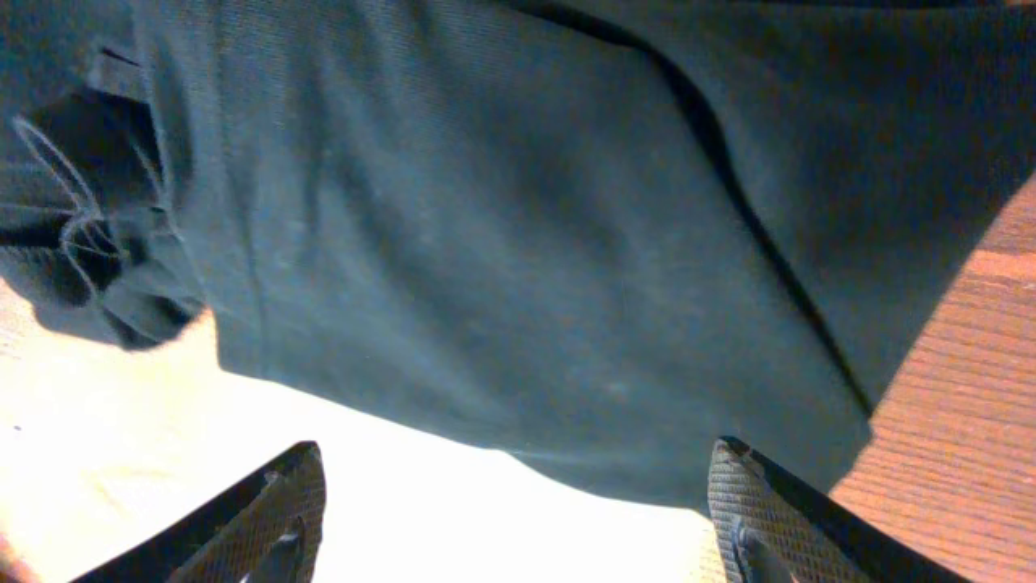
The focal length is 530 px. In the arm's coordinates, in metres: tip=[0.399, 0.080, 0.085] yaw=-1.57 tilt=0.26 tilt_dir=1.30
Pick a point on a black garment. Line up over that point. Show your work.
Black garment: pixel (577, 227)
Going straight down, the gripper lands at: (577, 315)
Offset right in the picture ≈ -0.001 m
Offset up in the picture ≈ 0.029 m
Picture right, in the arm's axes = (cos(yaw), sin(yaw)) = (cos(-1.57), sin(-1.57)) = (0.001, -1.000)
Picture up, in the arm's axes = (-sin(yaw), cos(yaw)) = (1.000, 0.001)
Move = offset right × picture right + offset up × picture up = -0.001 × (0.001, -1.000) + 0.029 × (1.000, 0.001) = (0.029, 0.001) m
Goal = tip + move = (0.399, 0.080) + (0.029, 0.001) = (0.428, 0.081) m
Length of the move = √(0.029² + 0.001²) = 0.029 m
Lined up to begin with (within 0.02 m)? 0.029 ≥ 0.02, so no
